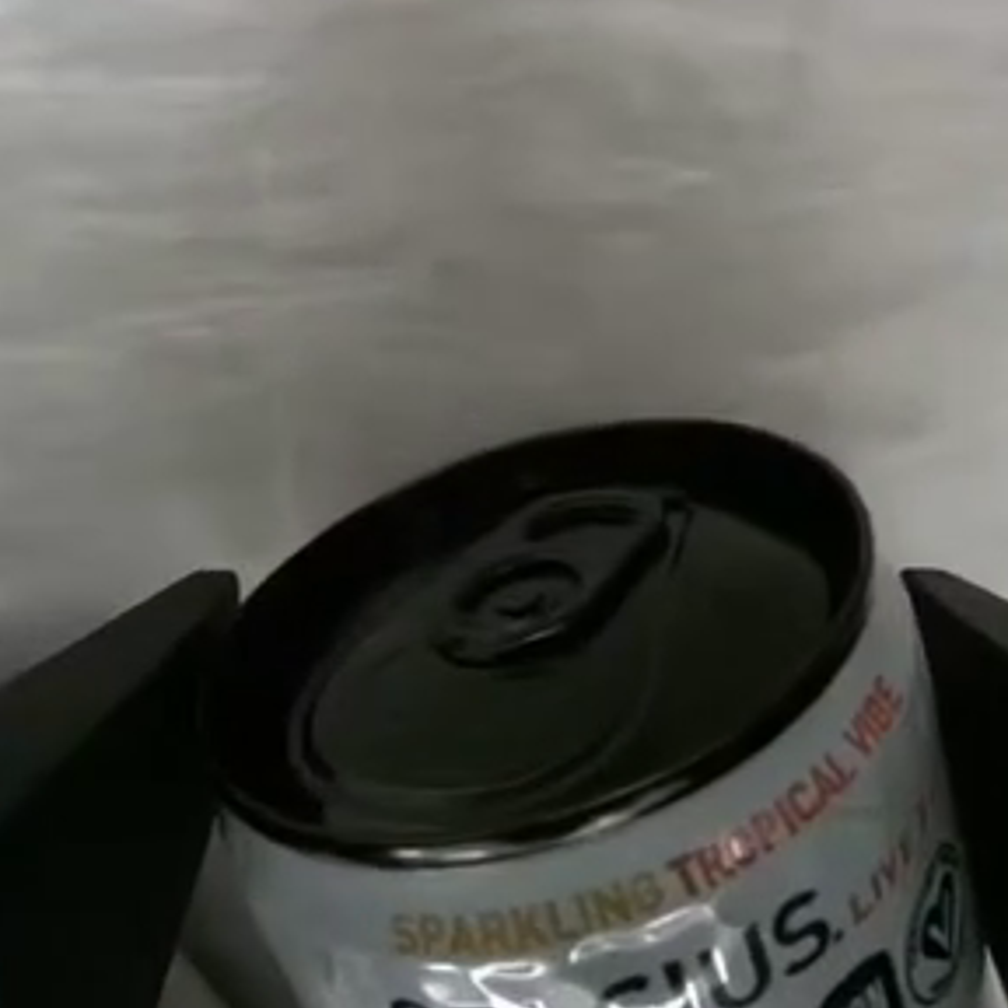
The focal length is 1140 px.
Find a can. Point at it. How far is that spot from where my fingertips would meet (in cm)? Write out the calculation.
Where the fingertips would meet: pixel (546, 619), depth ≈ 11.0 cm
Can: pixel (575, 712), depth ≈ 7.7 cm
Forward = object depth - fingertip depth = 7.7 - 11.0 = -3.3 cm
Right of the fingertips ≈ -0.1 cm
Down from the fingertips ≈ 0.1 cm
Total distance = √(forward² + right² + down²) = √((-3.3)² + (-0.1)² + 0.1²) = 3.3 cm
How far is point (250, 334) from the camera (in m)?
0.112
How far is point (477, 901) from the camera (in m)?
0.068
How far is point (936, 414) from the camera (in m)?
0.117
